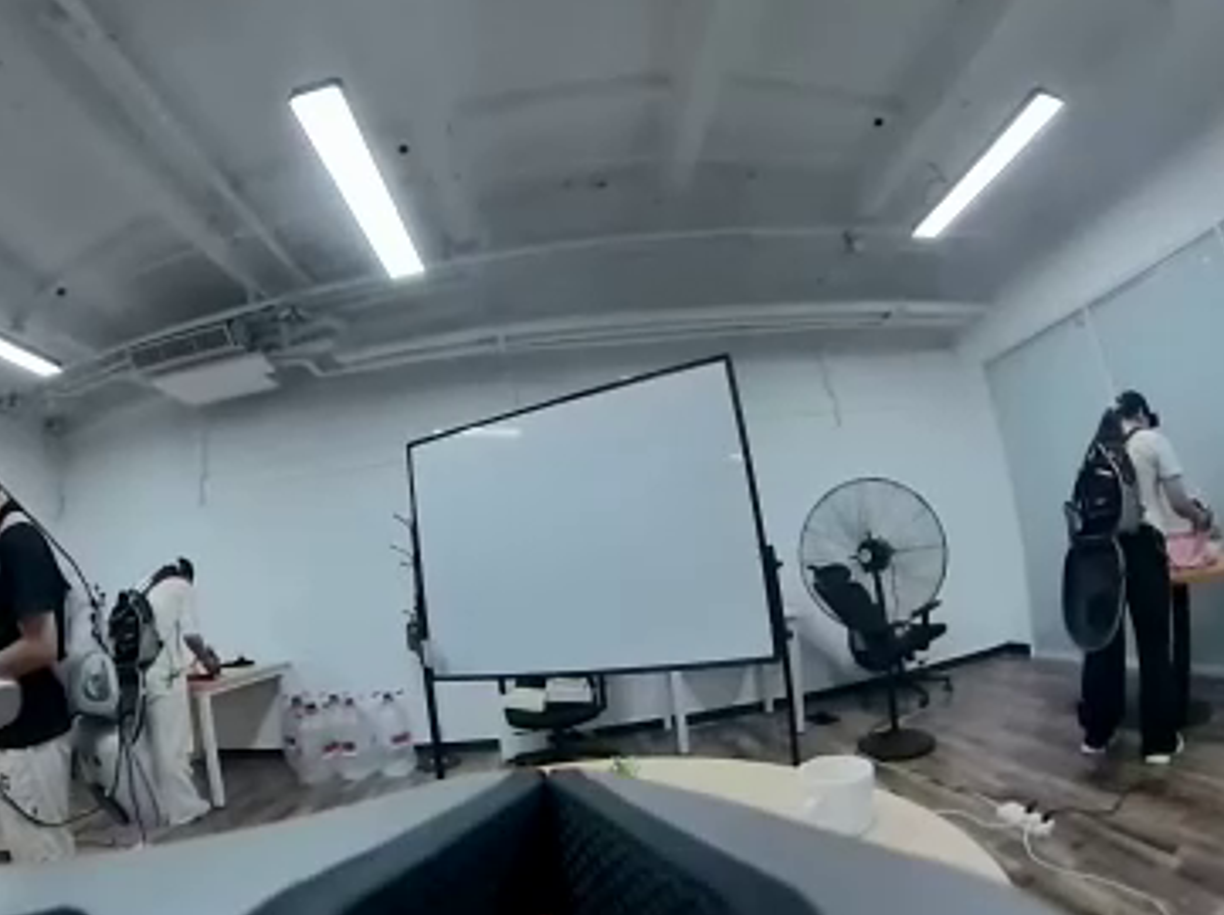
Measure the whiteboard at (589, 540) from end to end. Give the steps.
Actual size ≈ 86.7 cm
Endpoints: (571, 399), (606, 672)
Size in pixels = √((606 − 571)² + (672 − 399)²) = 275 px
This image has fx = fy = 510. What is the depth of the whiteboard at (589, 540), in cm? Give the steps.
Distance = focal length × actual size ÷ size in pixels = 510 × 86.7 ÷ 275 = 160.8 cm
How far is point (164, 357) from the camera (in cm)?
294.3
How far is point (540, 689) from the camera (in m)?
2.833
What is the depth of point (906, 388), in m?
3.573
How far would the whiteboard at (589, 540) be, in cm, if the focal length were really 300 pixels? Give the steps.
Distance = focal length × actual size ÷ size in pixels = 300 × 86.7 ÷ 275 = 94.6 cm
